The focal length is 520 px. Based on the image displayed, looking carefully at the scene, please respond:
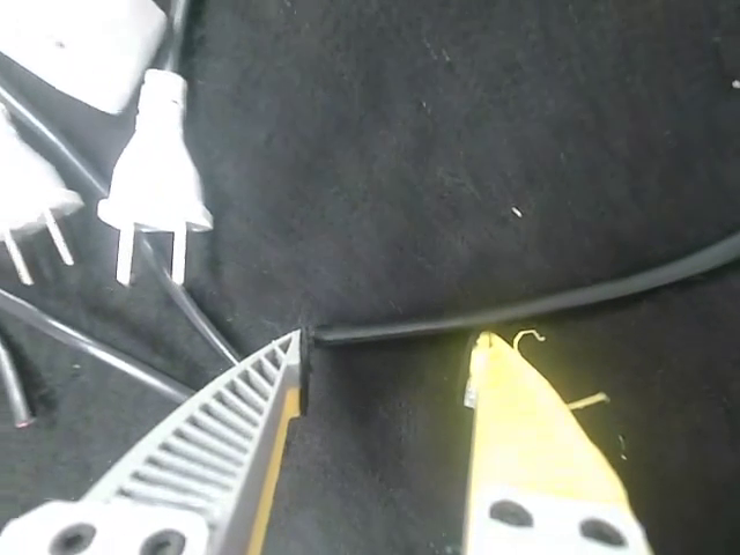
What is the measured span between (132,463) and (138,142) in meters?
0.076

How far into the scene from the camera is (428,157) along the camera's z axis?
0.126 meters

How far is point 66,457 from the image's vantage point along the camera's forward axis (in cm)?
14.5

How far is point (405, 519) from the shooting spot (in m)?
0.127

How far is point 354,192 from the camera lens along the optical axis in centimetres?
12.9

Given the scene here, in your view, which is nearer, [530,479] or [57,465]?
[530,479]

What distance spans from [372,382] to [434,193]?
0.048 meters

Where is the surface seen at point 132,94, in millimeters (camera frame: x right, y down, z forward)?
(-57, -44, 134)

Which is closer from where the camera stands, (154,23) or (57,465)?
(154,23)

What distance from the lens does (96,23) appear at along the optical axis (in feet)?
0.384

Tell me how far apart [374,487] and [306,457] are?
0.059 ft

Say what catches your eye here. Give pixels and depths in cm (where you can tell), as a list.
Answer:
- black cable (556,298)
- loose plug (153,174): 12.4 cm

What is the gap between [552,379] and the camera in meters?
0.121

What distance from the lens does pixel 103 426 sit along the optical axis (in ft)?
0.469

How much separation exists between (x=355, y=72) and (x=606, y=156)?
0.203ft

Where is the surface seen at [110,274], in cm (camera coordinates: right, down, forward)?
(-6.5, 0.1, 14.0)

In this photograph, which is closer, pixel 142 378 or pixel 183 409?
pixel 183 409

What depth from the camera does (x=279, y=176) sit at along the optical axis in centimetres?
13.2
